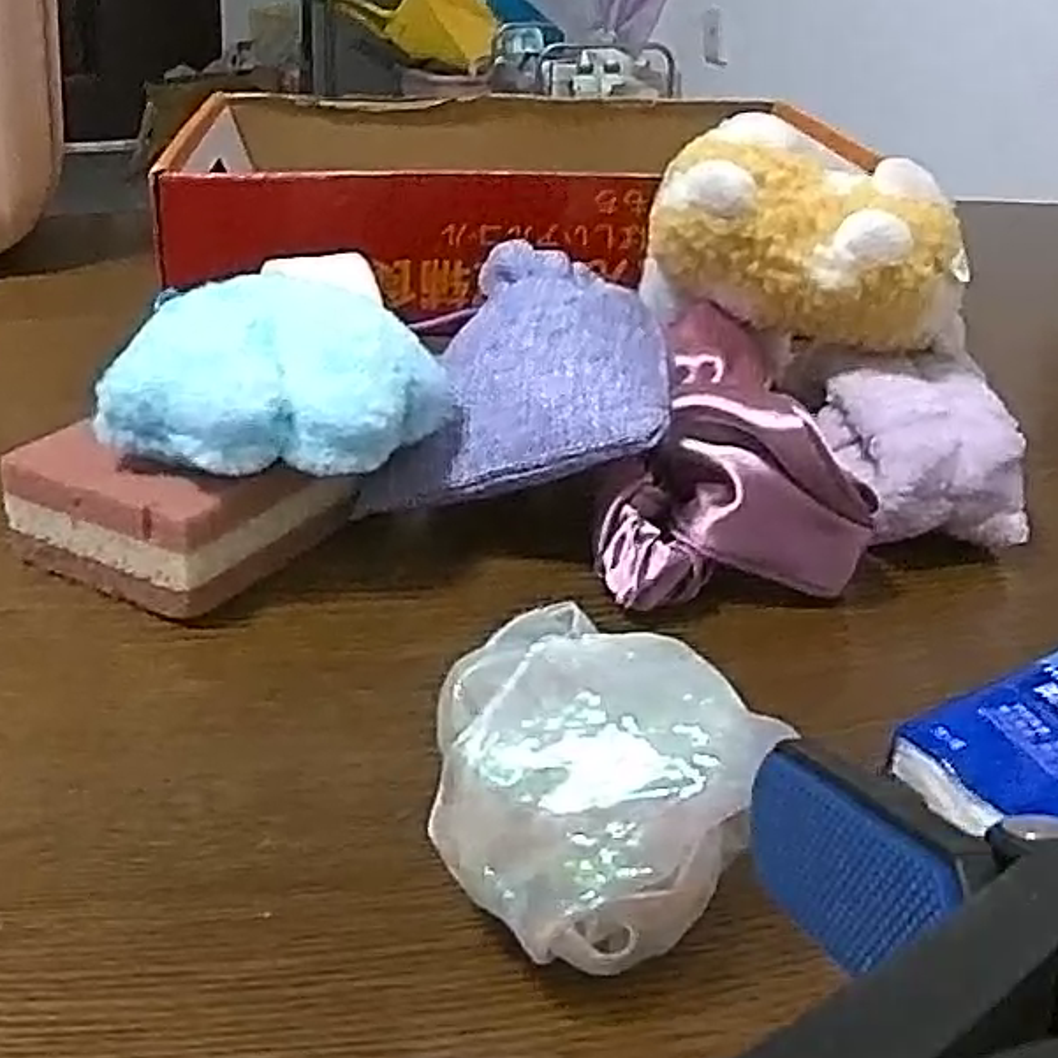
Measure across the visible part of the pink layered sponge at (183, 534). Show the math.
Actual size: about 8.5 cm
Endpoints: (0, 491), (294, 561)
Size in the image = sqrt((294 - 0)^2 + (561 - 491)^2) = 302 px
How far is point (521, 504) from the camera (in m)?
0.402
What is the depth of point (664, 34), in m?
2.225
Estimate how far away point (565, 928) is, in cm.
20.3
